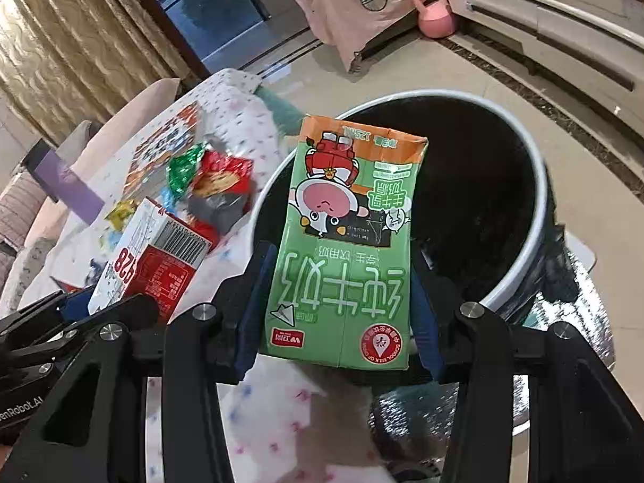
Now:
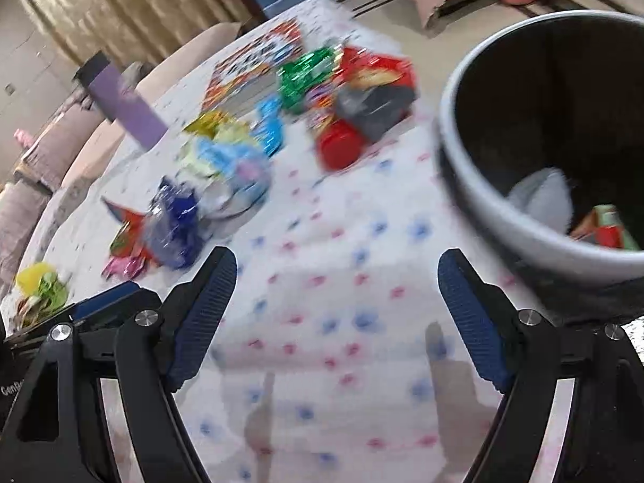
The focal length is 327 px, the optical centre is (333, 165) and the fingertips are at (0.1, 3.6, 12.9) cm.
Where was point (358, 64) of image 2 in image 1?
[213, 168]
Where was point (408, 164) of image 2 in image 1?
[238, 256]
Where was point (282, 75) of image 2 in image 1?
[170, 171]
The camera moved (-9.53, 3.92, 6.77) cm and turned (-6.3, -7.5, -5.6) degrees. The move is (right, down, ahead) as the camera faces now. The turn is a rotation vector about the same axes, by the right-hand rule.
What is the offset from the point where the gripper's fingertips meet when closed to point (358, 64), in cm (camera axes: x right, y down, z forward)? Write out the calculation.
Match in image 1: (213, 168)
Lens distortion: too large to triangulate
Depth by eye ≈ 23.1 cm
Right of the camera ≈ 1.8 cm
Down from the camera ≈ -7.4 cm
Offset = (right, down, depth) - fingertips = (1.8, -7.4, 23.1) - (0.1, 3.6, 12.9) = (1.7, -11.0, 10.2) cm
Between the fingers? no
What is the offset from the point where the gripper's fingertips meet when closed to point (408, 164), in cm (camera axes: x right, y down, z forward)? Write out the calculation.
Match in image 1: (238, 256)
Lens distortion: small
With the camera's turn undone = (238, 256) rotated by (6.3, 7.5, 5.6) degrees = (278, 209)
Disparity in x = 278 - 408 = -130 px
Pixels from centre = 278 - 333 = -55 px
Depth = (focal length × move right - pixels from centre × move ahead) / disparity = (327 × (-9.53) - (-55) × 6.77) / (-130) = (-3116.31 - (-372.35)) / (-130) = -2743.96 / (-130) = 21.1 cm
Right of the camera ≈ 5.0 cm
Down from the camera ≈ 0.0 cm
Offset = (right, down, depth) - fingertips = (5.0, 0.0, 21.1) - (0.1, 3.6, 12.9) = (4.9, -3.6, 8.2) cm
Between the fingers? no
